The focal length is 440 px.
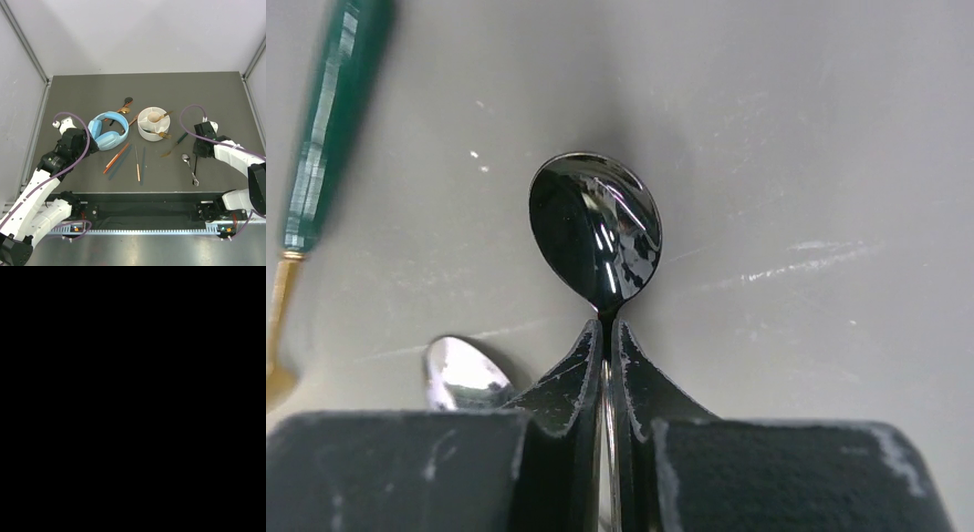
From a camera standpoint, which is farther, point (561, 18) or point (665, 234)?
point (665, 234)

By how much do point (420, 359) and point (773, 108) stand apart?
0.149 m

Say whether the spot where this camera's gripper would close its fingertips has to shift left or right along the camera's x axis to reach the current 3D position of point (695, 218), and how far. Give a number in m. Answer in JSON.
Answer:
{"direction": "right", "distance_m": 0.028}

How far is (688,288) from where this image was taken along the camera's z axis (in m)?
0.146

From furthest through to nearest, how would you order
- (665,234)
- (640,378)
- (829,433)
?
(665,234) → (640,378) → (829,433)

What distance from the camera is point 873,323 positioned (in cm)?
14.7

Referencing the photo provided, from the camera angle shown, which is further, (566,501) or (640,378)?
(640,378)

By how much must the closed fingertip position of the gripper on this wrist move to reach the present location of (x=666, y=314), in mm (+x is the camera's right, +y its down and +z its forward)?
(20, -4, 1)

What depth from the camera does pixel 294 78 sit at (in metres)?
0.129

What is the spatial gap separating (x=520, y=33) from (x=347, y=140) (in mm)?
61

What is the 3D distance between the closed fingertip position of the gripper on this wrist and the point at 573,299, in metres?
0.016

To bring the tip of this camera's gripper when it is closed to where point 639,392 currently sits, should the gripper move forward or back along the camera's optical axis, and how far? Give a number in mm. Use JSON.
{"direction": "back", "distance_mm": 64}

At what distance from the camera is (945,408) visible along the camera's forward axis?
158 millimetres

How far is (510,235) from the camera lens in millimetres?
143

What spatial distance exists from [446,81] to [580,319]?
0.282ft

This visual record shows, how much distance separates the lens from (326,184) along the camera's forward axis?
0.131 m

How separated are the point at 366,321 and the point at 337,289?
1.5 centimetres

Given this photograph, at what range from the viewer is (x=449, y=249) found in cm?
14.6

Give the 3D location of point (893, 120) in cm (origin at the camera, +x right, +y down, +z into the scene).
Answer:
(7.9, -4.3, 12.4)

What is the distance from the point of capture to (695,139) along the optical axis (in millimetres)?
129

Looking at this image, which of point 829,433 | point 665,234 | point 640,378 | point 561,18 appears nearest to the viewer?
point 829,433

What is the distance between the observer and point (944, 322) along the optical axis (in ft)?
0.477

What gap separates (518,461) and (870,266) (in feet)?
0.463

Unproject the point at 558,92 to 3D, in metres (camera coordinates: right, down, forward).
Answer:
(-0.018, -0.052, 0.126)

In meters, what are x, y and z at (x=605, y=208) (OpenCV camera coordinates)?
(-0.004, -0.017, 0.121)

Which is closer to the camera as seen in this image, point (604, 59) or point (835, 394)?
point (604, 59)

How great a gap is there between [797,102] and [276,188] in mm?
167
